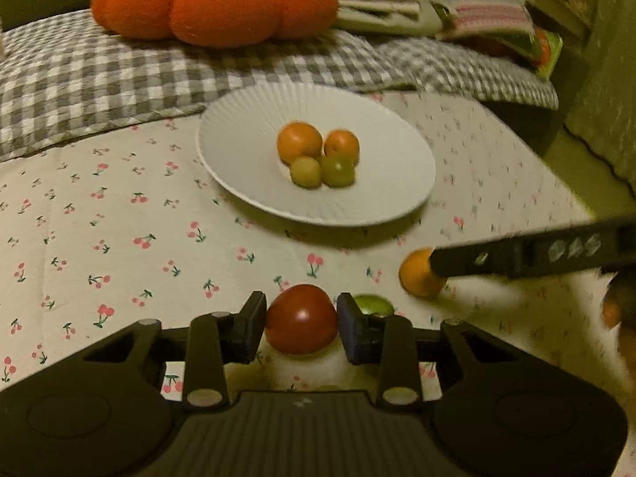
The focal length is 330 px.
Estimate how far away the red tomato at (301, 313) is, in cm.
16.0
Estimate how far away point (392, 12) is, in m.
0.536
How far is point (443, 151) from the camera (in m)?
0.382
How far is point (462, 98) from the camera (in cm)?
47.4
